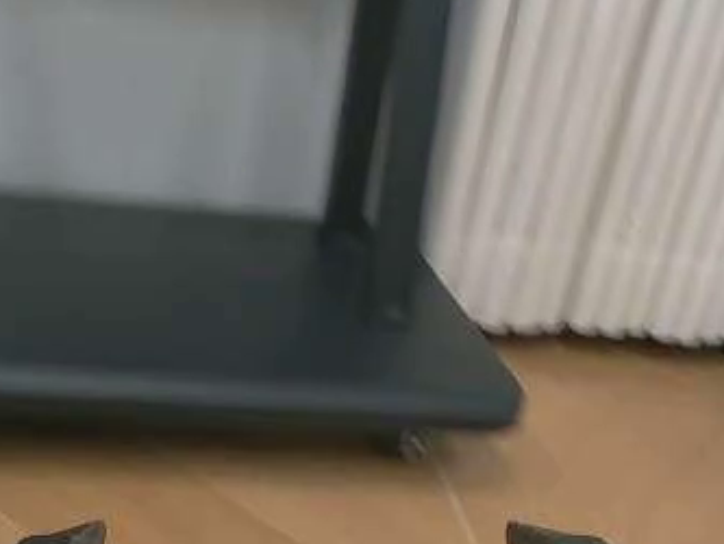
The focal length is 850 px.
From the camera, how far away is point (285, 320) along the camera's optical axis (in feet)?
2.385

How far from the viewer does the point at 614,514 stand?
0.692m

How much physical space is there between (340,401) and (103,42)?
0.527 meters

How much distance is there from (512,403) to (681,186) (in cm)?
40.2

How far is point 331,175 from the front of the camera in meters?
0.925

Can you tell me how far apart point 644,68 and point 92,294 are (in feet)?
1.890

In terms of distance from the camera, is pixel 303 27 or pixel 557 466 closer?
pixel 557 466

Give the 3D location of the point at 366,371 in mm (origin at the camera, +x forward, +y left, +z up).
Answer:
(661, -2, -78)

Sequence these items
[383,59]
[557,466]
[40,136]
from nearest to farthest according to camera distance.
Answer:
1. [557,466]
2. [383,59]
3. [40,136]

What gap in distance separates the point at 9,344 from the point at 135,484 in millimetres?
140

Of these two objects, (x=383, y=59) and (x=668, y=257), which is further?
(x=668, y=257)

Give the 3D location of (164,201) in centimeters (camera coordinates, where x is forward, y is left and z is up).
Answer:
(99.3, 23.4, 8.2)

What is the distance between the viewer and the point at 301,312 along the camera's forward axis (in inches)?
29.40

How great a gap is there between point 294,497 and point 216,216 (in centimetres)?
42.5

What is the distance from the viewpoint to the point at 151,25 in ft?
3.029

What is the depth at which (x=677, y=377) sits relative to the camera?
969mm

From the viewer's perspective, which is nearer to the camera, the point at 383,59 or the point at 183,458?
the point at 183,458

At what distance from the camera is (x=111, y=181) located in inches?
38.35

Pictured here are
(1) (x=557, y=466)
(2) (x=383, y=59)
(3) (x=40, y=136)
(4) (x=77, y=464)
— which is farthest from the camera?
(3) (x=40, y=136)

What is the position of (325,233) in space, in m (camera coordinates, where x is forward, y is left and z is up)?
(0.943, 0.043, 0.040)

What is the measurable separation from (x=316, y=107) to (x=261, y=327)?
36.7cm

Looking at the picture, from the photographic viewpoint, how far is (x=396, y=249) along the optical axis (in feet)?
2.378

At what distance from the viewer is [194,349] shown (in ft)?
2.138
